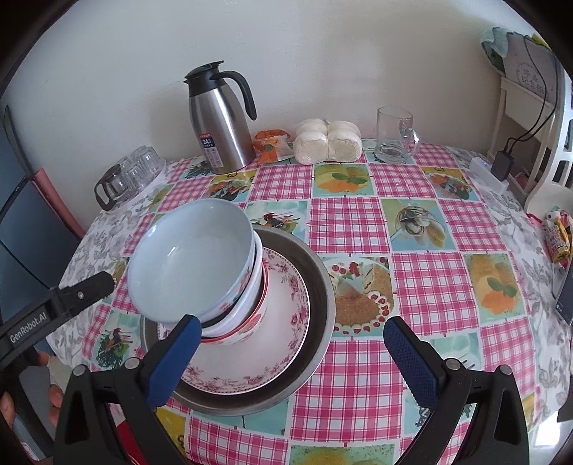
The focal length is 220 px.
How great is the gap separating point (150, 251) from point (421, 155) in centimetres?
57.1

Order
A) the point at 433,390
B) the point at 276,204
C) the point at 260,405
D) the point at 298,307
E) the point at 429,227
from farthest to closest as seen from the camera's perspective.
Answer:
the point at 276,204 > the point at 429,227 > the point at 298,307 > the point at 260,405 > the point at 433,390

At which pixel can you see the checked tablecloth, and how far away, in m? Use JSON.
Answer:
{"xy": [358, 222], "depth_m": 0.336}

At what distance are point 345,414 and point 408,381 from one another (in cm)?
16.0

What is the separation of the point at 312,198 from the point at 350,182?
8.3 centimetres

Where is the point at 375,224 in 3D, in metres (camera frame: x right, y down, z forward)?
(0.134, -0.043, 0.328)

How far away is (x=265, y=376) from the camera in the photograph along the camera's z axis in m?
0.181

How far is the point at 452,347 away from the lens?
0.197 metres

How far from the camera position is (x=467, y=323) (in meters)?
0.207

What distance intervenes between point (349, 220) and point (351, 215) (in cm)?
1.1

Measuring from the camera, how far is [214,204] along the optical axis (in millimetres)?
181

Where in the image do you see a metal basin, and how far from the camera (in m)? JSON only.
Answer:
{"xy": [324, 283], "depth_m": 0.222}

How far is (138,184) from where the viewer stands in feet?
1.705

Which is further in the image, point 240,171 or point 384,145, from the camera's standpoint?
point 240,171

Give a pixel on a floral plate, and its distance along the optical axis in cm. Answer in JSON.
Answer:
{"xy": [287, 304], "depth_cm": 23.8}

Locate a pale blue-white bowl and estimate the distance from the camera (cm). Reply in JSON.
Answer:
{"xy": [190, 258], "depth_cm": 17.9}

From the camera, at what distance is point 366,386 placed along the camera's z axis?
0.198m

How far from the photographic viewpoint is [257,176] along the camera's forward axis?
461 mm

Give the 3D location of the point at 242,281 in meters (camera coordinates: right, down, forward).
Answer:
(-0.031, 0.019, 0.140)

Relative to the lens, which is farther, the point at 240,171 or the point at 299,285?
the point at 240,171

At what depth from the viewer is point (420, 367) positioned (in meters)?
0.067
